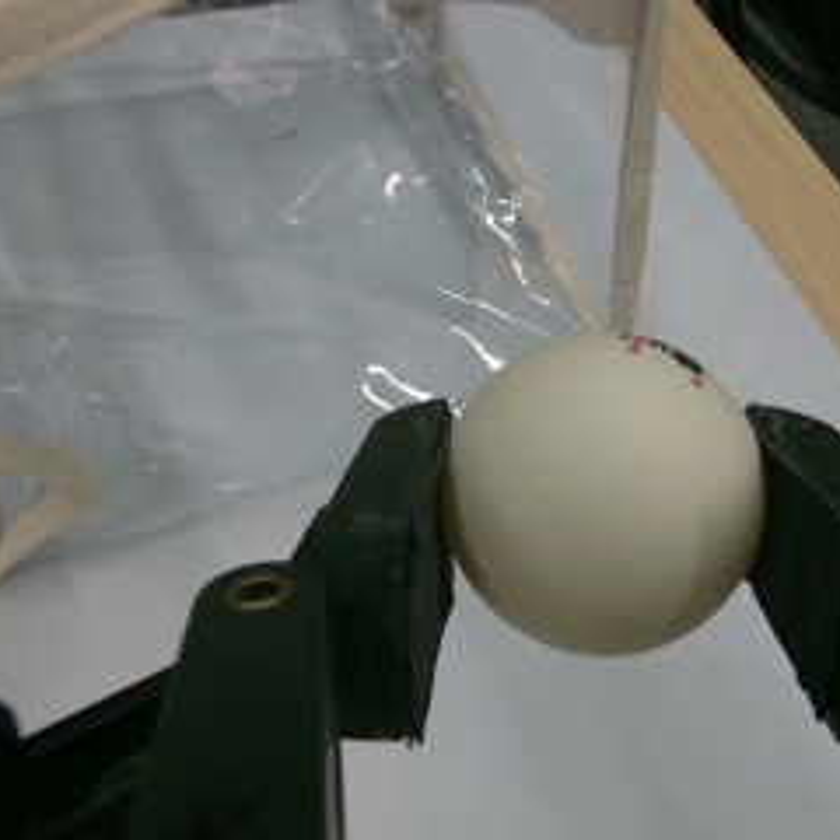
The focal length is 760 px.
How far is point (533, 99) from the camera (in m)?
0.395
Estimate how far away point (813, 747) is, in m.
0.271
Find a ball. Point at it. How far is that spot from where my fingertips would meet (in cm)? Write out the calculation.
Where the fingertips would meet: pixel (594, 463), depth ≈ 11.2 cm
Ball: pixel (607, 495), depth ≈ 7.8 cm
Forward = object depth − fingertip depth = 7.8 − 11.2 = -3.4 cm
Right of the fingertips ≈ -0.1 cm
Down from the fingertips ≈ 0.1 cm
Straight-line distance = √(forward² + right² + down²) = √((-3.4)² + (-0.1)² + 0.1²) = 3.4 cm
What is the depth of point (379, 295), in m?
0.321
